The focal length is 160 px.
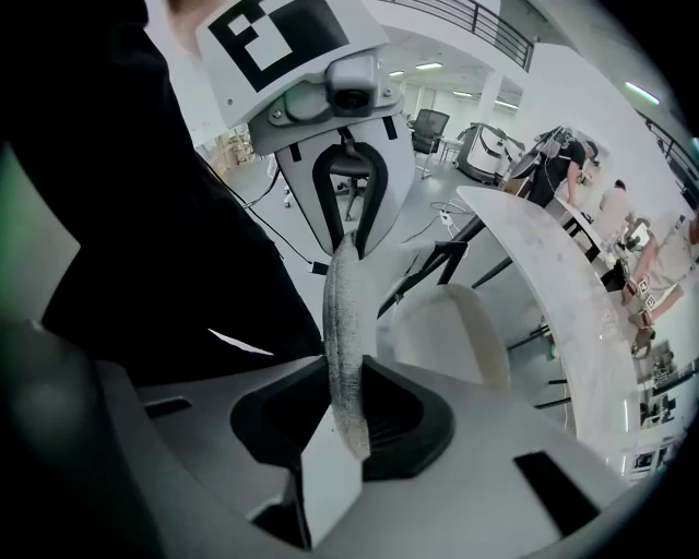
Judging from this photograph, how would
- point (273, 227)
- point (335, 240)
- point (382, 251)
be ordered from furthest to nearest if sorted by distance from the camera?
1. point (273, 227)
2. point (382, 251)
3. point (335, 240)

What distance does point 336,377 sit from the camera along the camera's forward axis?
0.092m

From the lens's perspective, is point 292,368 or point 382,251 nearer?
point 292,368

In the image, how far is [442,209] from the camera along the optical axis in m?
1.718

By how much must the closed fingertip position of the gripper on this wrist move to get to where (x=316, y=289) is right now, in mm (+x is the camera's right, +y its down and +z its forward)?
(-208, 32, 981)

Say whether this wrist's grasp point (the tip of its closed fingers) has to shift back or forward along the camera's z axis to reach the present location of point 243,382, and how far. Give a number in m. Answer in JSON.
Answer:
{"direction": "back", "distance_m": 0.051}

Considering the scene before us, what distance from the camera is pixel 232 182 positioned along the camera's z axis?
84.62 inches

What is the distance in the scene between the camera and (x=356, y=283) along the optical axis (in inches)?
4.87

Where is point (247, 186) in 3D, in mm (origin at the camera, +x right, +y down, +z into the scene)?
(-1467, -1325, 2008)

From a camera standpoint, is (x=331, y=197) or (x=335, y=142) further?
(x=331, y=197)

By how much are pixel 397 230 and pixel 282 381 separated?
5.046 ft

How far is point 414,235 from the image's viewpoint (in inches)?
56.11

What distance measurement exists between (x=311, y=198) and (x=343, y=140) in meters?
0.046

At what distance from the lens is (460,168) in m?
2.690

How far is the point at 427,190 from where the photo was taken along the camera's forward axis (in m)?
1.970

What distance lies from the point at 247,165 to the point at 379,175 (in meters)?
3.896

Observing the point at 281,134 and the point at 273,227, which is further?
the point at 273,227

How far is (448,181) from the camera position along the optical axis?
224.0 centimetres

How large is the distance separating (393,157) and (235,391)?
150 millimetres

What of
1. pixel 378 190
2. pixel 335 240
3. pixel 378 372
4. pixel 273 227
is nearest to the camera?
pixel 378 372

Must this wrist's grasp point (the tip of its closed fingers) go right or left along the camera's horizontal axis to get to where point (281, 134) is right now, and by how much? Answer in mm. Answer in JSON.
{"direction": "left", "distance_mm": 37}

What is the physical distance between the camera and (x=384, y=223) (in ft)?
0.403

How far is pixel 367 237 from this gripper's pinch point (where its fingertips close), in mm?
91

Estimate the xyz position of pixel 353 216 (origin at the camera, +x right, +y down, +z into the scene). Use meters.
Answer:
(0.046, -0.560, 1.476)

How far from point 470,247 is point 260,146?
1.774 m

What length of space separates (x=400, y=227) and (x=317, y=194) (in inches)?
59.50

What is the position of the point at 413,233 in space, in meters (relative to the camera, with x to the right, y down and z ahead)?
(0.599, -0.407, 1.440)
